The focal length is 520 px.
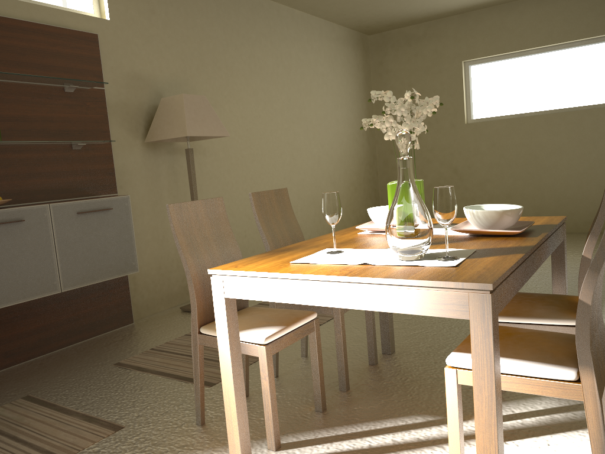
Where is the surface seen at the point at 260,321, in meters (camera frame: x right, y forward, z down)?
(-0.18, 2.26, 0.41)

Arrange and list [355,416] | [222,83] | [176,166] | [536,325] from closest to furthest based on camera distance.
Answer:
[536,325] < [355,416] < [176,166] < [222,83]

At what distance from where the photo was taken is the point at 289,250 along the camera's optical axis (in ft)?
7.10

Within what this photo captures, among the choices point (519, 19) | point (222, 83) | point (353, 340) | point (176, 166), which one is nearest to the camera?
point (353, 340)

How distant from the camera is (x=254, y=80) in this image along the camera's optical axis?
5578mm

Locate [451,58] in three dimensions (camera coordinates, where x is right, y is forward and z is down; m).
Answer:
(2.05, 7.22, -2.32)

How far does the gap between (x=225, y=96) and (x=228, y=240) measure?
3.02 m

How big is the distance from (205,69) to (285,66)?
1356mm

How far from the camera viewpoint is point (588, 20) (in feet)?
20.6

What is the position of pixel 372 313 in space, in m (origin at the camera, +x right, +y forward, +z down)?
(0.39, 2.90, 0.48)

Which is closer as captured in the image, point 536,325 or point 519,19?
point 536,325

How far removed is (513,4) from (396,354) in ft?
18.2

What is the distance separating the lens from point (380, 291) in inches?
60.3

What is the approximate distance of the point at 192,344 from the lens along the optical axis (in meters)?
2.34

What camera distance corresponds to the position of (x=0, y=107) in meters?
3.37

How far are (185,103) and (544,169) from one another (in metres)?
4.85

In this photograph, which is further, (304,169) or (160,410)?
(304,169)

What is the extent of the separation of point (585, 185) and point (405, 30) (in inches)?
128

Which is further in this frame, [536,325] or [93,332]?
[93,332]

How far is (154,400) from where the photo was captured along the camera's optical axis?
107 inches

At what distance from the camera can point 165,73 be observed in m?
4.56

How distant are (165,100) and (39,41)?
3.24 feet

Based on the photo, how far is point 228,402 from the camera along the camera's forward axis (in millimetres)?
1942
